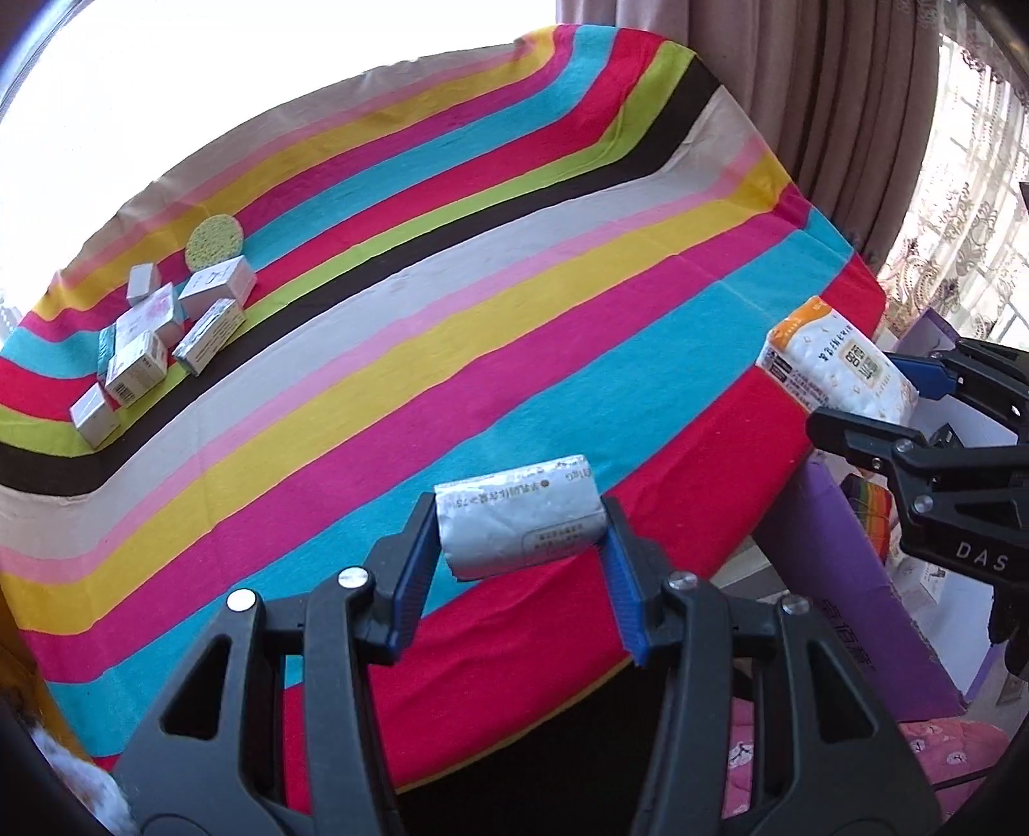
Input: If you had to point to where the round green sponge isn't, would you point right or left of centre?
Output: right
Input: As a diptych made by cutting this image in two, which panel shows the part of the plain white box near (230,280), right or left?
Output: left
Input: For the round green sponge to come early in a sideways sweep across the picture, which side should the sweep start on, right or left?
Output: left
